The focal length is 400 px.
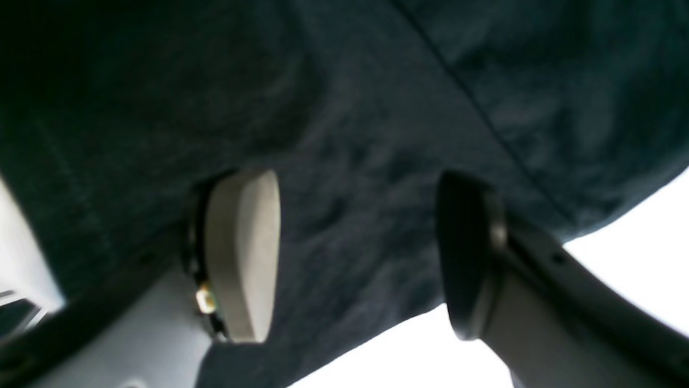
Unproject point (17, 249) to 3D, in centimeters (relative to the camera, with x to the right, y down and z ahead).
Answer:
(-9.8, 1.7, 12.1)

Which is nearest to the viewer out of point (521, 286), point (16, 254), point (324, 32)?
point (521, 286)

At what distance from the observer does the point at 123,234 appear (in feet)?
0.424

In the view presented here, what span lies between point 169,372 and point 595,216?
0.608 ft

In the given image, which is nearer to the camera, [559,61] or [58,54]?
[58,54]

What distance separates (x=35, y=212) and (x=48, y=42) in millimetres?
52

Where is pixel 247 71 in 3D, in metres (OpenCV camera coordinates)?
(-0.033, -0.042, 0.144)

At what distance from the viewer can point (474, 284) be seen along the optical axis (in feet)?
0.282

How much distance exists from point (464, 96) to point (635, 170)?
3.90 inches

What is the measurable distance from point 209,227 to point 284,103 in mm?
74

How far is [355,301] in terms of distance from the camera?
14.9 centimetres

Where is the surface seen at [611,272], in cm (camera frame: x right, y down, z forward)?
(13.1, 3.8, 19.0)

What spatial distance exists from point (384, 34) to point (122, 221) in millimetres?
116

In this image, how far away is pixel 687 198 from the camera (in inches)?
8.21

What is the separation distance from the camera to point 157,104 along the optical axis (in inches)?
5.30

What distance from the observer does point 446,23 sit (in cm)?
16.9

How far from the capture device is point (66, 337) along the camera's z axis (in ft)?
0.199

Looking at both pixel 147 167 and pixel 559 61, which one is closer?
pixel 147 167

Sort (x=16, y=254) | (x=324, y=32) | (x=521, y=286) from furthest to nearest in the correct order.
(x=324, y=32)
(x=16, y=254)
(x=521, y=286)

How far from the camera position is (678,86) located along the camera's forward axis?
20.8 centimetres

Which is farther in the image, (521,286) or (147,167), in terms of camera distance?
(147,167)

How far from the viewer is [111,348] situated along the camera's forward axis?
6.3 centimetres

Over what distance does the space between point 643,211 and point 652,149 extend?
3.1cm
